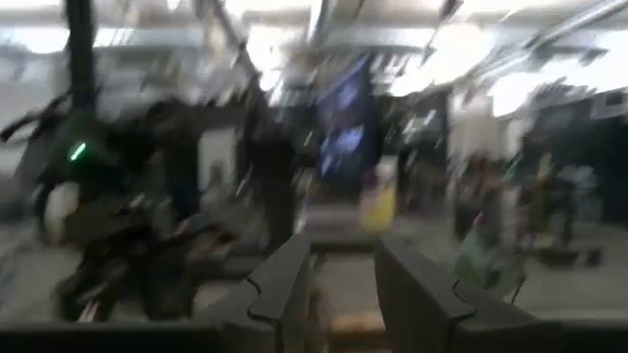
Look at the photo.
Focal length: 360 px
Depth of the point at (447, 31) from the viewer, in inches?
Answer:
173.1 inches
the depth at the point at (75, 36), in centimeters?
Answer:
60.7 centimeters
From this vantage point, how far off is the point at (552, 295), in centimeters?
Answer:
313.7 centimeters
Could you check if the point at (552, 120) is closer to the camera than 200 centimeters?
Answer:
nope
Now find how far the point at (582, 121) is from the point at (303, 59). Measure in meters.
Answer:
3.452 meters
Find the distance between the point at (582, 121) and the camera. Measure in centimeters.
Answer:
431.2 centimeters
